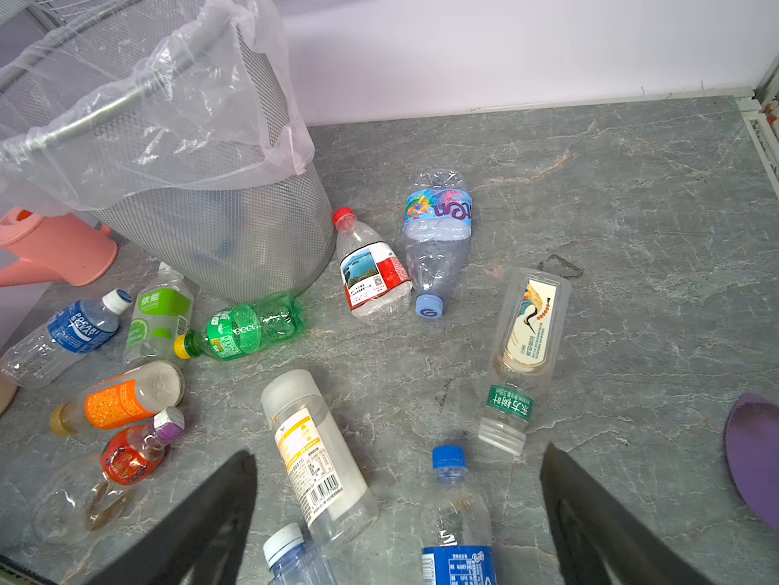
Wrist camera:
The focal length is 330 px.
(1) Someone meant to say 'the right one' of the purple trowel and the green bottle located at (242,330), as the camera sees them, but said 'the left one' by mistake. Which did they intend, the green bottle located at (242,330) or the purple trowel?
Solution: the purple trowel
(2) Suppose a laser rangefinder on the camera measures both. Which reflection returns later, the green bottle located at (242,330) or the blue-capped bottle located at (453,516)?
Solution: the green bottle
(3) If the camera were pointing due south, would the blue-capped bottle located at (453,516) be east or west of the purple trowel?
Solution: east
(4) If the green bottle located at (242,330) were knocked straight sideways toward the closer of the photo's left and right edges, which edge would it head for, left or right?
Solution: left
(5) Quick one, camera's view: which side of the blue-capped bottle located at (453,516) is farther from the gripper, right or left?
Solution: right
(6) If you rotated this photo by 180 degrees, would the purple trowel be the lower of the two, compared with the green bottle located at (242,330)?
Solution: no
